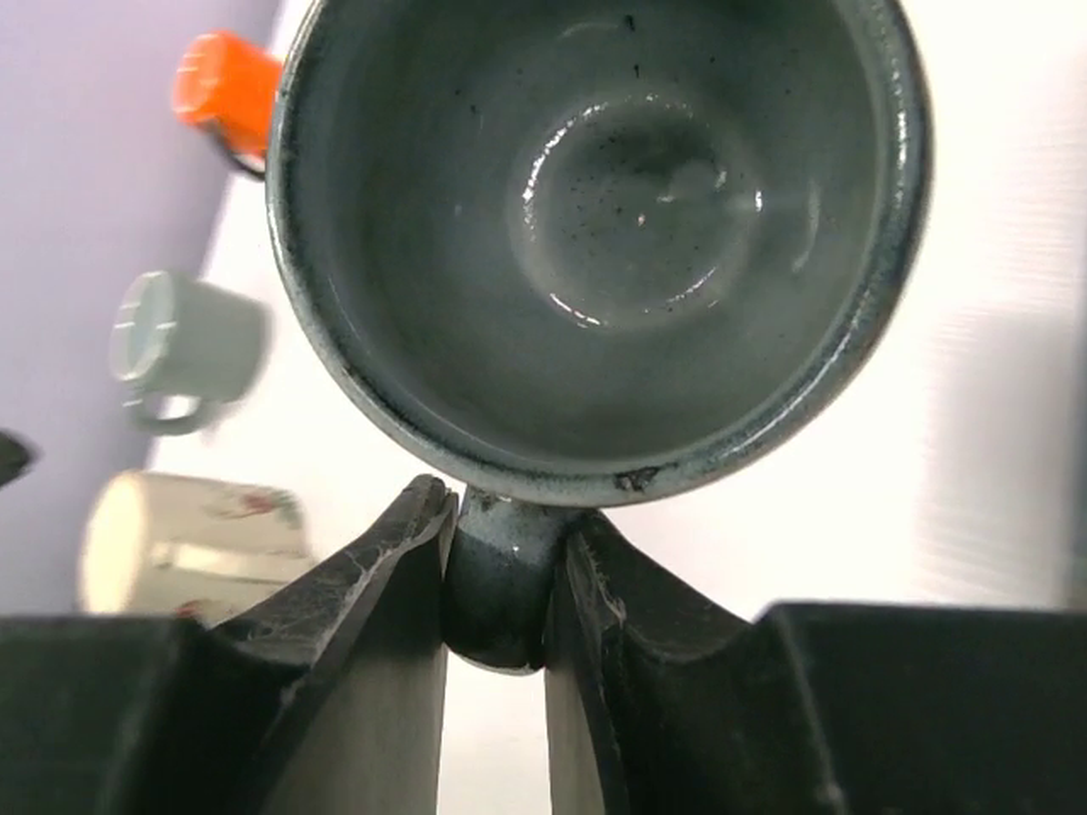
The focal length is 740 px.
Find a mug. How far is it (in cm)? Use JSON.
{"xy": [194, 330], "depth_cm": 55.8}
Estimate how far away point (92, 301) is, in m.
0.71
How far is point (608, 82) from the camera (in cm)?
11.5
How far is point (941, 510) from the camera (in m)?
0.25
